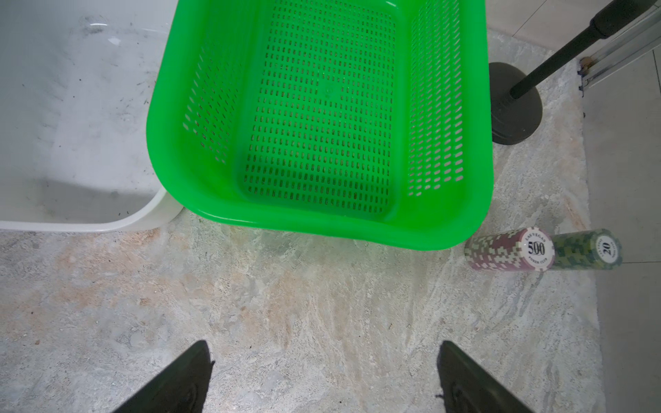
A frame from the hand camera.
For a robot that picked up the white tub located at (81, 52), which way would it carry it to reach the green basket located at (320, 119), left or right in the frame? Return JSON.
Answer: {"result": "right"}
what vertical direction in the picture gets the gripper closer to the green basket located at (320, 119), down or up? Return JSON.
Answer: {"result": "up"}
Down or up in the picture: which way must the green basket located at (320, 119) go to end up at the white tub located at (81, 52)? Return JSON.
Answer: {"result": "up"}
